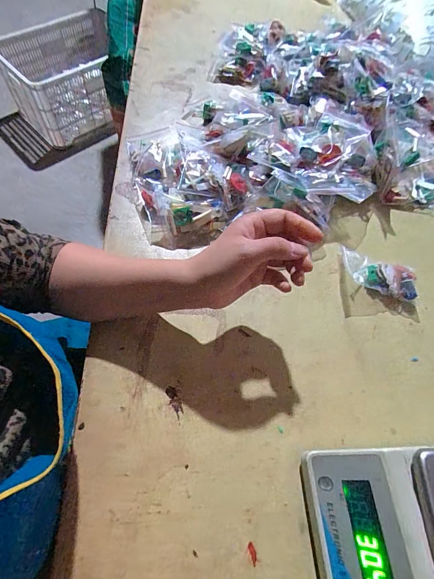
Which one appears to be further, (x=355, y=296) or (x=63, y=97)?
(x=63, y=97)

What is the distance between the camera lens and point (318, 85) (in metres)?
0.613

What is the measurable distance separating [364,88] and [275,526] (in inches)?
26.41

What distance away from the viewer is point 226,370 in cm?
38.0

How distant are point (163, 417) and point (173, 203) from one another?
289 mm

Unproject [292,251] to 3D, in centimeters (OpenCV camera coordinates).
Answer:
(7.3, -3.8, 30.7)

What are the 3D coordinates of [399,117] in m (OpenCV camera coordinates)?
(0.333, -0.315, 0.585)

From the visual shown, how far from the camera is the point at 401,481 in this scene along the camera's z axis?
0.967 ft

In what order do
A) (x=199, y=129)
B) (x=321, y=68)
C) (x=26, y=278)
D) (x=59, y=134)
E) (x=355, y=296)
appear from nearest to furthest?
1. (x=26, y=278)
2. (x=355, y=296)
3. (x=199, y=129)
4. (x=321, y=68)
5. (x=59, y=134)

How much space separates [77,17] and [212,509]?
2.173m

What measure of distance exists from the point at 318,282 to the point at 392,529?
282mm

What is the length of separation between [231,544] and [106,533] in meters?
0.123

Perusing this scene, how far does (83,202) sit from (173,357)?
1.360 m

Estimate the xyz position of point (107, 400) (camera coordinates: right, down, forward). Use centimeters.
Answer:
(-12.7, 12.8, 34.8)

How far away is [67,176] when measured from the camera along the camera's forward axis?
1464 mm

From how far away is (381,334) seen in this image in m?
0.429

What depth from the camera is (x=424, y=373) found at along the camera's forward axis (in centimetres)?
41.0

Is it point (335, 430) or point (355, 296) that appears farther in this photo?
point (355, 296)

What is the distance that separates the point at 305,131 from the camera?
547 millimetres

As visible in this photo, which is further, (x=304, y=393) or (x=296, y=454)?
(x=304, y=393)

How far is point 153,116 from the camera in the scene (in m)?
0.566

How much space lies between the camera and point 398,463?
0.985 feet

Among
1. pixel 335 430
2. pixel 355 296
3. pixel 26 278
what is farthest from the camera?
pixel 355 296
